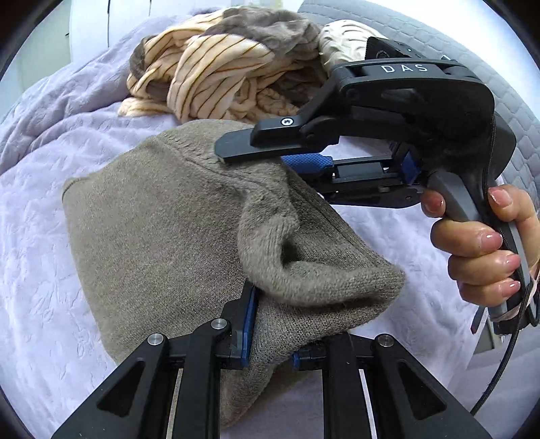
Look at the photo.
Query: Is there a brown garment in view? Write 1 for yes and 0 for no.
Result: 1
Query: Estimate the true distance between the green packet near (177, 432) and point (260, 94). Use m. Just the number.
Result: not in view
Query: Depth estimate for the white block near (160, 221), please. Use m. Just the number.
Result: not found
